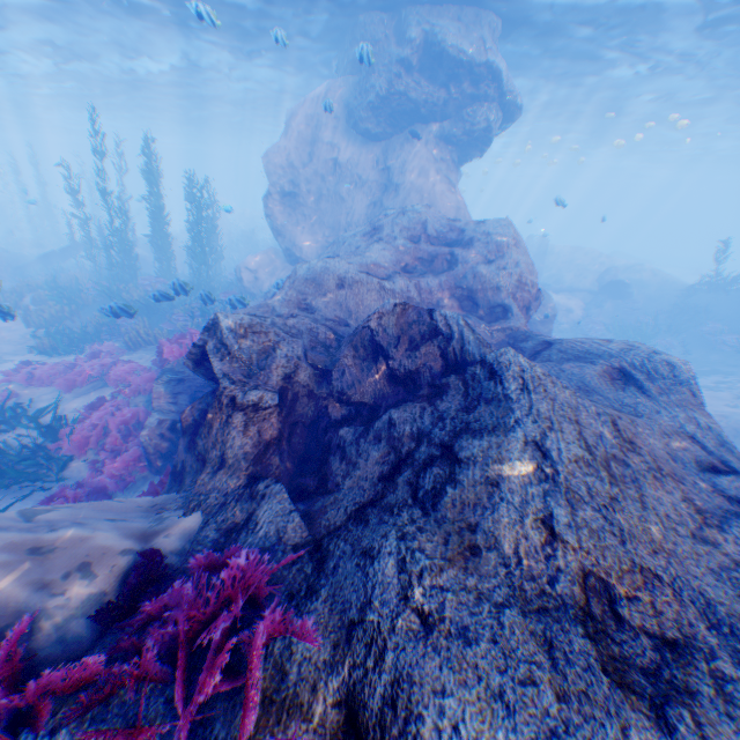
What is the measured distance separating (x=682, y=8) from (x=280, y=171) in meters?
16.6

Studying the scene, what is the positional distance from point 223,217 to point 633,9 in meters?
34.7

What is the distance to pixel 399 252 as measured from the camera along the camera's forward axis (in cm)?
1052

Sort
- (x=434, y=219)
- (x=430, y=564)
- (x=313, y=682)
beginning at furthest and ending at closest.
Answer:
(x=434, y=219), (x=430, y=564), (x=313, y=682)

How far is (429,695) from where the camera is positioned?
6.91 feet

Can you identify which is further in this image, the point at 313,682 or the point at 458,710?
the point at 313,682

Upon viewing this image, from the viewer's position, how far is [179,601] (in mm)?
2637

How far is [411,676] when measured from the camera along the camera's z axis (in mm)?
2184

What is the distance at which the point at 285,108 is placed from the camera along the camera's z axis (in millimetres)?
31562

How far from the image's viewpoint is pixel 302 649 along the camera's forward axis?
2.39 metres

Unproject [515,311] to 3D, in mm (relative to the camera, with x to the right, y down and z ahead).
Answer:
(3585, -1443, 9141)

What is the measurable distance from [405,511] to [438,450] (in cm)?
89

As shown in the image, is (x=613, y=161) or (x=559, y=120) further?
(x=613, y=161)

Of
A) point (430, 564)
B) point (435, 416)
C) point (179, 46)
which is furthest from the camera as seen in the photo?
point (179, 46)

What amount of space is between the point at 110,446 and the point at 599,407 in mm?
9309

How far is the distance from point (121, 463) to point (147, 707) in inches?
261

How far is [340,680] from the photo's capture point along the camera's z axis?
7.34 ft

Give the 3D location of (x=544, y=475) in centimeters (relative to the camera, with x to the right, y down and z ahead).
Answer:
(153, 93, 325)

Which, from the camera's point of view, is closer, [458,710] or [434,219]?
[458,710]

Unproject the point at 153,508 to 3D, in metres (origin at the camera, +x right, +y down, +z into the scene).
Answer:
(-2.65, 1.69, 4.52)

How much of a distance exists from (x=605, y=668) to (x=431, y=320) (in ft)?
13.3

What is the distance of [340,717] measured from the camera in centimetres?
218

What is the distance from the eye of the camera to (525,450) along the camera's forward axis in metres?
3.41
